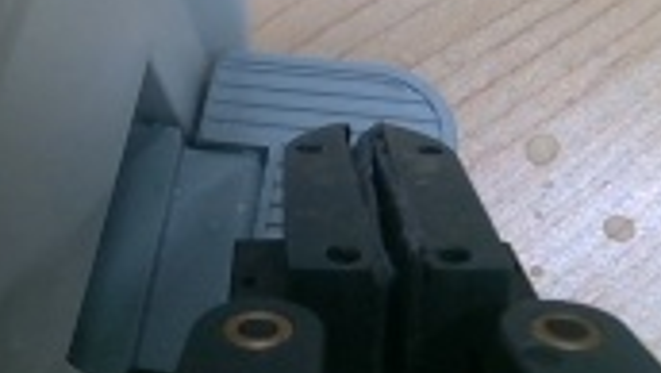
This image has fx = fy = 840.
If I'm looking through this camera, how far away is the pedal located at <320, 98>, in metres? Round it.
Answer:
Approximately 0.12 m.
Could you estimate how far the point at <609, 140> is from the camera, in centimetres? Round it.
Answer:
Roughly 13 cm from the viewpoint.
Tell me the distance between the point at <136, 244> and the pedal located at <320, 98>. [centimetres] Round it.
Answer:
Somewhere around 4 cm.
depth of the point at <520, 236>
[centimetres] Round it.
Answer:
Roughly 13 cm.
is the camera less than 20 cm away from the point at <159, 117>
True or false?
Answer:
true
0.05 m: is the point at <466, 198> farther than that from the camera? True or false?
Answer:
true
